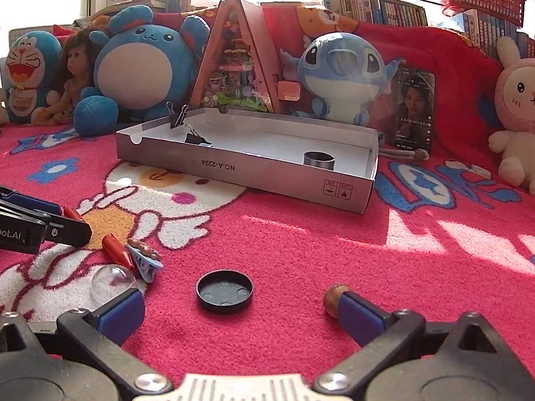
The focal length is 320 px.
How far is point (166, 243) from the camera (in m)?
0.223
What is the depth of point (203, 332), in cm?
15.6
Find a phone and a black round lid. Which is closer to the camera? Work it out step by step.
Phone: at (414, 106), depth ≈ 47.4 cm
Black round lid: at (224, 290), depth ≈ 18.3 cm
Compare the depths: 18.3 < 47.4
Closer: black round lid
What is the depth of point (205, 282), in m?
0.186
